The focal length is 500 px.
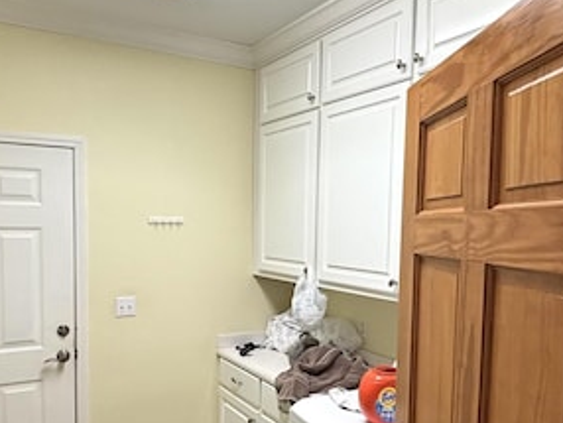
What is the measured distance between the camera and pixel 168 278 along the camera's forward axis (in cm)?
280

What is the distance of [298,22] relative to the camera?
2628 millimetres

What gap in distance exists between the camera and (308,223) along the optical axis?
2.54 metres

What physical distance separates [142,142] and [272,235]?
88 cm

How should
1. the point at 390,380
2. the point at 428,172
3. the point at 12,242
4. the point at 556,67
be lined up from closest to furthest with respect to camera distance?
1. the point at 556,67
2. the point at 428,172
3. the point at 390,380
4. the point at 12,242

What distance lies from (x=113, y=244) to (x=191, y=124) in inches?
32.0

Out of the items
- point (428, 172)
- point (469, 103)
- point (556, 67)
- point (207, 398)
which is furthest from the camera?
point (207, 398)

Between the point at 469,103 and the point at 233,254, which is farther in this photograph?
the point at 233,254

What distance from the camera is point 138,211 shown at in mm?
2715

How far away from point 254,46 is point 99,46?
0.87m

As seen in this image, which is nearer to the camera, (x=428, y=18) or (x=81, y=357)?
(x=428, y=18)

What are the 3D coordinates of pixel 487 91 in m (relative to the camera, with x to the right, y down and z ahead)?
(0.35, -0.20, 0.92)

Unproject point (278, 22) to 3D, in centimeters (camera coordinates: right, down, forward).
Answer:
(-3, -94, 267)

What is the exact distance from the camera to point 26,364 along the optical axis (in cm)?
238

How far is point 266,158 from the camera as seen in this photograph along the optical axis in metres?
2.93

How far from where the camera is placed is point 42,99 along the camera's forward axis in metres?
2.47

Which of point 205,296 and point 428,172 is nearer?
point 428,172

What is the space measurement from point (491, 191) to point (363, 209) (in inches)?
51.8

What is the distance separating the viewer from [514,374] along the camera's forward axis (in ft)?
2.61

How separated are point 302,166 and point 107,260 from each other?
45.1 inches

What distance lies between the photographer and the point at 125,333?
2.65 meters

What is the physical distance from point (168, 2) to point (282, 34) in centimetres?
63

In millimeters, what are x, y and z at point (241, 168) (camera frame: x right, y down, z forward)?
(-258, -243, 3041)
